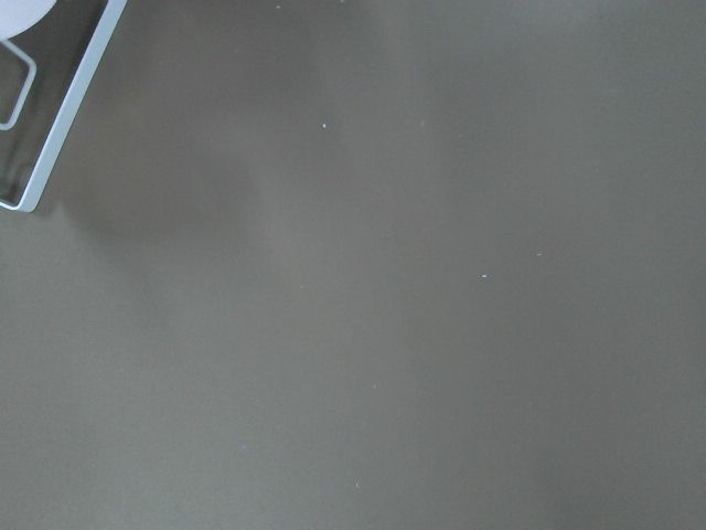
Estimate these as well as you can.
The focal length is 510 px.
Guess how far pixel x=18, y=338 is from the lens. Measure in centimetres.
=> 31.2 cm
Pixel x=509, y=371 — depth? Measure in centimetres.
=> 31.4 cm
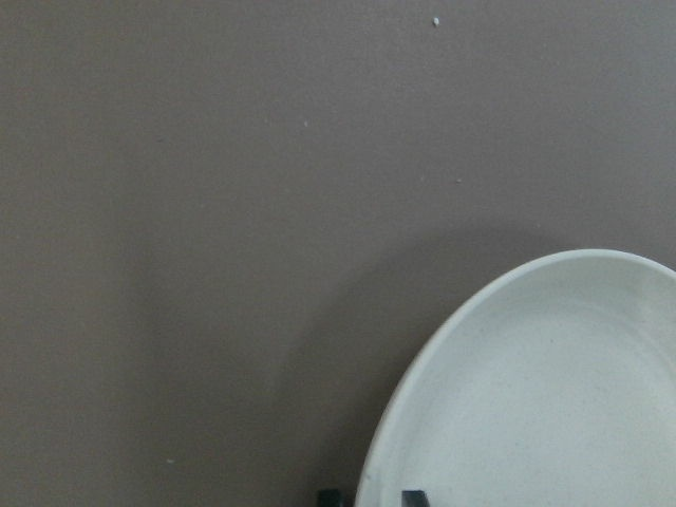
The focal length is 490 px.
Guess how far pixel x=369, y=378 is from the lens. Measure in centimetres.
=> 17.2 cm
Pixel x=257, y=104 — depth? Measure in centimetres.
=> 16.7 cm
